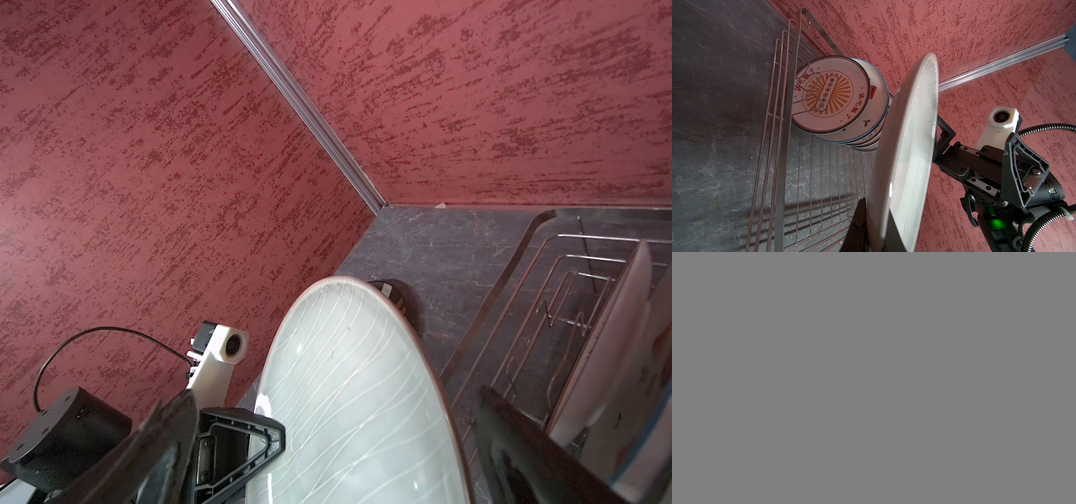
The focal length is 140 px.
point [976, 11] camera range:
461 mm
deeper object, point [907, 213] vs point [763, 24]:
point [763, 24]
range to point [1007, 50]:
652 mm
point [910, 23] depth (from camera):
465 mm
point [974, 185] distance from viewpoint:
210 mm
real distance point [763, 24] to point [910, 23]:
409 mm
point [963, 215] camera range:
624 mm
